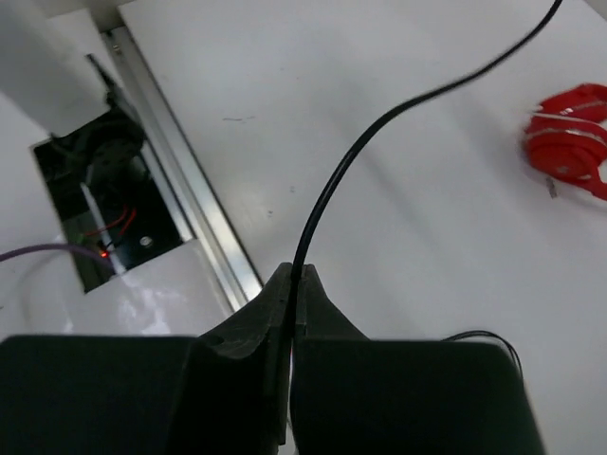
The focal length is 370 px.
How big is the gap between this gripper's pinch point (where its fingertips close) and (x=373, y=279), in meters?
0.28

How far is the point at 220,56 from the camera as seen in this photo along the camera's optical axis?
524 millimetres

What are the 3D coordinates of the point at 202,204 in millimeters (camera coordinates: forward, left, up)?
(441, 130, 24)

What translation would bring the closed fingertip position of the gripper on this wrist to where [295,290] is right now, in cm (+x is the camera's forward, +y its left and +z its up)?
(-3.8, -0.1, 0.0)

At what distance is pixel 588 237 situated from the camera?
18.14 inches

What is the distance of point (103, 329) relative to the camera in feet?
1.24

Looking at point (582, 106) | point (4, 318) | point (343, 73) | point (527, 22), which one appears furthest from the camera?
point (527, 22)

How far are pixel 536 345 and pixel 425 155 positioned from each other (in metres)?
0.26

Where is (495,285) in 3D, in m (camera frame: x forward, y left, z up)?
(0.429, -0.213, -0.071)

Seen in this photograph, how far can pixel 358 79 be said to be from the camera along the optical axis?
52.7 centimetres

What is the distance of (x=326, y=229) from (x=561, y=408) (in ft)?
1.02

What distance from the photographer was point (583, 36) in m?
0.59

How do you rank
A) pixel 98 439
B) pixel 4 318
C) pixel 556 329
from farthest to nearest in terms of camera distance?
pixel 556 329
pixel 4 318
pixel 98 439

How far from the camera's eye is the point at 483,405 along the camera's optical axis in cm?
3.0

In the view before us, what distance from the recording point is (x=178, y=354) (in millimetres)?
33

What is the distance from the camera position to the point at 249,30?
54.6cm

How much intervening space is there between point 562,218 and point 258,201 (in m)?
0.38

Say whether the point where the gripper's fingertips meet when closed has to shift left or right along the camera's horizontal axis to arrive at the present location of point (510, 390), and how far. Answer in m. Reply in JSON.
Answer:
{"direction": "right", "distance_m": 0.022}

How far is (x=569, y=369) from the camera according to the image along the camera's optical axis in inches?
15.73

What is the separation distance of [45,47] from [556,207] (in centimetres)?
55.0

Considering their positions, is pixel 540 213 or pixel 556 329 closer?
pixel 556 329

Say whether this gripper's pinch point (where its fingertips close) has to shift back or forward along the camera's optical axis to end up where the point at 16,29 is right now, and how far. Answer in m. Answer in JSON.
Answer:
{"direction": "forward", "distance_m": 0.080}

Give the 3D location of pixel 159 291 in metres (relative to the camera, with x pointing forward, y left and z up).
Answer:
(0.393, 0.161, -0.071)

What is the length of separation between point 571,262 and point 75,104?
54.1 centimetres

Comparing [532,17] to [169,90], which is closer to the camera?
[169,90]

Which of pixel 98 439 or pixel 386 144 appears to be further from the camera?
pixel 386 144

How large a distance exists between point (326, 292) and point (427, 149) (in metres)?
0.24
